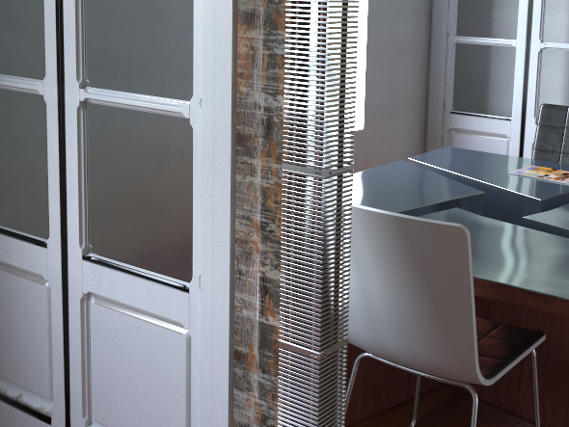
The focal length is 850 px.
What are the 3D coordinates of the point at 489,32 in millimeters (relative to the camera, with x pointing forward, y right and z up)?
(5153, 1274, 1124)

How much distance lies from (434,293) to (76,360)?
1.02 metres

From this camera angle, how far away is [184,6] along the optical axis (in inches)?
78.4

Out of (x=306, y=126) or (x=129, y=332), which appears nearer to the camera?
(x=306, y=126)

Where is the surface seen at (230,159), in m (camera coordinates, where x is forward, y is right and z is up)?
(1.96, -0.12, 0.12)

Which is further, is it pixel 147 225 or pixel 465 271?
pixel 147 225

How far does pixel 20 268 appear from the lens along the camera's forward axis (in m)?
2.59

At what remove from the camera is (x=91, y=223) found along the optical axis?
2.36 metres

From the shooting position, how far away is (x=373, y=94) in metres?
4.67

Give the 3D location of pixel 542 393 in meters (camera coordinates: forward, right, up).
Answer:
(2.92, 0.88, -0.61)

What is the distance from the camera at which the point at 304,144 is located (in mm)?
1766

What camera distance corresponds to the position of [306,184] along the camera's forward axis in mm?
1783

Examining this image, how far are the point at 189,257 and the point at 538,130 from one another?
2.51 metres

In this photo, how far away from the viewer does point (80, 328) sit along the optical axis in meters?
2.44

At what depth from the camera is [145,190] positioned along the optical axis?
7.21ft

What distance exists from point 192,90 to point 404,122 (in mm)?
3105

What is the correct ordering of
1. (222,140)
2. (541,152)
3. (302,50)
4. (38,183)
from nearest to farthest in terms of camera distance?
1. (302,50)
2. (222,140)
3. (38,183)
4. (541,152)

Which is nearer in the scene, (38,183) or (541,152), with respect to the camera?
(38,183)

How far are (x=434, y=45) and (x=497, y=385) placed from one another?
8.31 ft

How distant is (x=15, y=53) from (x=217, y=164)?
815mm

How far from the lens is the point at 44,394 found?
8.64 ft

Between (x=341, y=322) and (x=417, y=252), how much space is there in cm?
32

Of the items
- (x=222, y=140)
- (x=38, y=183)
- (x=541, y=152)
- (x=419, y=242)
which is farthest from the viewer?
(x=541, y=152)
